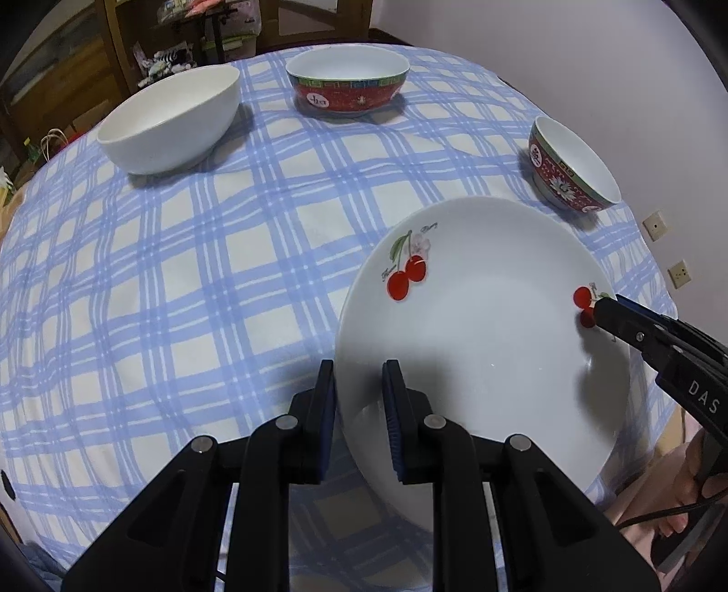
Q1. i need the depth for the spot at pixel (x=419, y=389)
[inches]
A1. About 5.1in

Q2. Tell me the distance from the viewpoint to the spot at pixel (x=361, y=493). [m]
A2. About 0.121m

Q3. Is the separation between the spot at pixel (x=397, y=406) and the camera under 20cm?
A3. Yes

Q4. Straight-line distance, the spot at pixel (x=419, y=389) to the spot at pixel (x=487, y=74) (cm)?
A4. About 55.2cm

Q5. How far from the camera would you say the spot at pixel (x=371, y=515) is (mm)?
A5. About 117mm

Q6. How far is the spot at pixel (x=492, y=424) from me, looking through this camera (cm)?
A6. About 12.8cm

